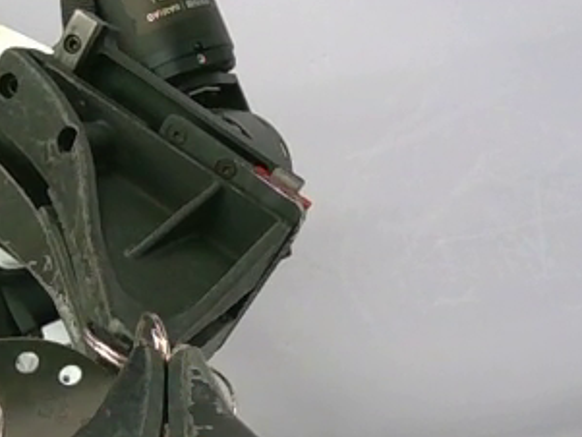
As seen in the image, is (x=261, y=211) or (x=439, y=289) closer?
(x=261, y=211)

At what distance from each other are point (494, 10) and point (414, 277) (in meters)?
0.257

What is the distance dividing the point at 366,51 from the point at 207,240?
1.888 ft

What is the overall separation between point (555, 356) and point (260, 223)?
731 millimetres

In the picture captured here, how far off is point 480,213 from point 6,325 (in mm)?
470

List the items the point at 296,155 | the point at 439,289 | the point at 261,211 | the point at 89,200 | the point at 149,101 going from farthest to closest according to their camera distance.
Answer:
1. the point at 439,289
2. the point at 296,155
3. the point at 149,101
4. the point at 261,211
5. the point at 89,200

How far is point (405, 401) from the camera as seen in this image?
889mm

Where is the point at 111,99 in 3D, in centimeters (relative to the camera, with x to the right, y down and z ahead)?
(-5.4, -3.5, 24.7)

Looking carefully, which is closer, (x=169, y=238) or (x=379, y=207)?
(x=169, y=238)

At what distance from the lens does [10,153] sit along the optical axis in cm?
24.2

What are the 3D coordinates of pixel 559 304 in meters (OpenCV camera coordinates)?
(0.264, 0.087, 0.877)

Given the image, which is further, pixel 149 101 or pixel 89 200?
pixel 149 101

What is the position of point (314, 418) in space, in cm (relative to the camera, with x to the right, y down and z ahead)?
(2.2, 21.1, 88.2)

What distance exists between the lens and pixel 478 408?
903 millimetres

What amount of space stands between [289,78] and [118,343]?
2.055ft

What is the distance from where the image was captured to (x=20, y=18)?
72.3cm

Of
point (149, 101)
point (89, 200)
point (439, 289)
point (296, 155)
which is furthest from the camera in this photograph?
point (439, 289)

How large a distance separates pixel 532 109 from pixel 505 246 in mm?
134

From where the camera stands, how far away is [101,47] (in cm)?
25.8

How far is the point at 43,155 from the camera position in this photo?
230 millimetres

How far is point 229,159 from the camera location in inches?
9.46

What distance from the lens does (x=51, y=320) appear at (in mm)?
582

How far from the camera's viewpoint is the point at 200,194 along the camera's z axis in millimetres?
229
